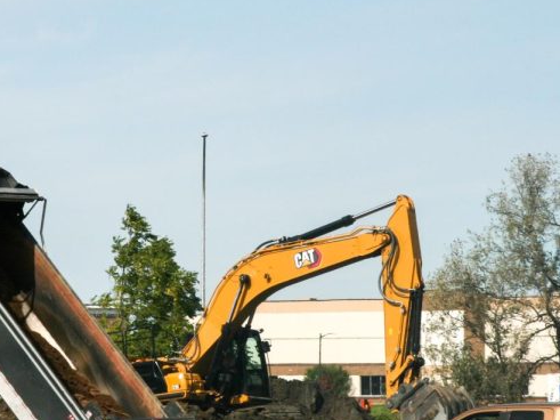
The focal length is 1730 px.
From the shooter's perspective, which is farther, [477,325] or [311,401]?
[477,325]

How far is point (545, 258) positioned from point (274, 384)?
17.4 metres

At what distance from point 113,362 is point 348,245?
31.0 ft

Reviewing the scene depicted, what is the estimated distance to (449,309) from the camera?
62.9 metres

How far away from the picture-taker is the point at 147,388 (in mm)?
28449

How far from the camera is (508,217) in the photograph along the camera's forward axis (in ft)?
206

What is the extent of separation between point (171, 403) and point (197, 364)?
19.9 ft

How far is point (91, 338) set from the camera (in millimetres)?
28845

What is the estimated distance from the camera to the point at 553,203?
62.6 m

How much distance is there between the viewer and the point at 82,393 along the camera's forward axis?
27.4 m

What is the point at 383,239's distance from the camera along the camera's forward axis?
36.5 metres

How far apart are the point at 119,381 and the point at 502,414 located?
9.78 m

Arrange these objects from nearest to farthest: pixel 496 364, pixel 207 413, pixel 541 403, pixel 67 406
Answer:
1. pixel 541 403
2. pixel 67 406
3. pixel 207 413
4. pixel 496 364

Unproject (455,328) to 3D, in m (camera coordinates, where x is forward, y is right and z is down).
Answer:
(62.82, 6.33, 4.27)

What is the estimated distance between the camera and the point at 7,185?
28.1 m

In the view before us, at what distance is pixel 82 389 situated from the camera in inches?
1084

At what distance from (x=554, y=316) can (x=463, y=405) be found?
2950 centimetres

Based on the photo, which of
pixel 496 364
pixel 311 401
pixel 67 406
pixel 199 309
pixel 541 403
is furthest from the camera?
pixel 199 309

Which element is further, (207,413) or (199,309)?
(199,309)

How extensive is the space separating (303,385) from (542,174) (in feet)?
63.5

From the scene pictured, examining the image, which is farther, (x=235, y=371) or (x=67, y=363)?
(x=235, y=371)

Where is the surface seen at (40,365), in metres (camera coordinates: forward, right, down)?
(25.60, -3.57, 2.33)

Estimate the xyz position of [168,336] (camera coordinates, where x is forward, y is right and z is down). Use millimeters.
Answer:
(69625, -4514, 5097)
